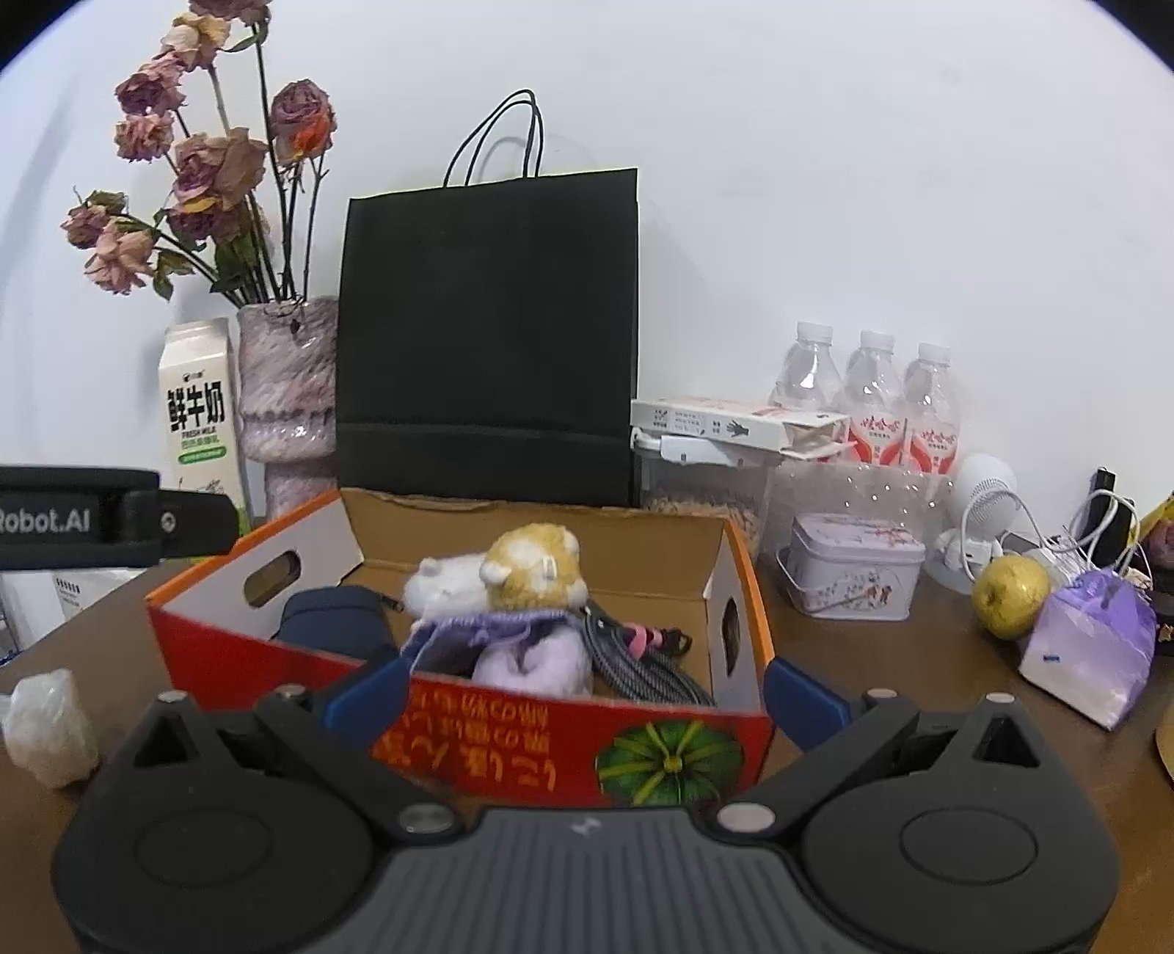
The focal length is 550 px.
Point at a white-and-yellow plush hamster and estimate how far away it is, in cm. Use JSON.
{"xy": [507, 577], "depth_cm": 28.4}
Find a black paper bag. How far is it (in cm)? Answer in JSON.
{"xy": [487, 338], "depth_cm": 38.6}
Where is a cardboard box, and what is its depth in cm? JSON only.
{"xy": [469, 742], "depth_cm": 20.9}
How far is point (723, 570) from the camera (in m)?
0.360
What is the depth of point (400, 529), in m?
0.433
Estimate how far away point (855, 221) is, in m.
0.404
